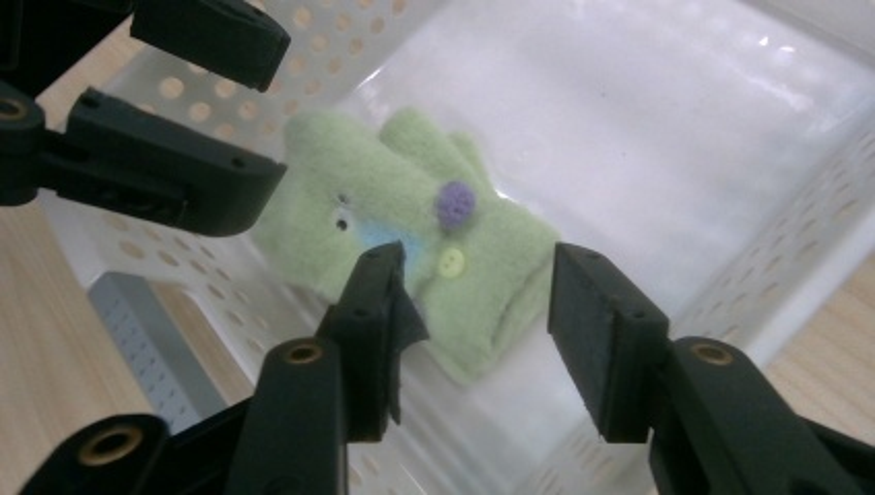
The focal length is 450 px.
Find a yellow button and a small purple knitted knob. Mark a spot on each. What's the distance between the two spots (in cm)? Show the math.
Yellow button: at (450, 265), depth ≈ 16.4 cm
Small purple knitted knob: at (457, 201), depth ≈ 15.8 cm
Difference across the image ≈ 2.3 cm
Depth difference = 16.4 − 15.8 = 0.6 cm
Distance = √(difference across the image² + depth difference²) = √(2.3² + 0.6²) = 2.4 cm
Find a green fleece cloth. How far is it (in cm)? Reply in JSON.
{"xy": [384, 188], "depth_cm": 15.6}
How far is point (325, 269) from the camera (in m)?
0.173
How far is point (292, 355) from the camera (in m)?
0.067
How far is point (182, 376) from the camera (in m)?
0.127
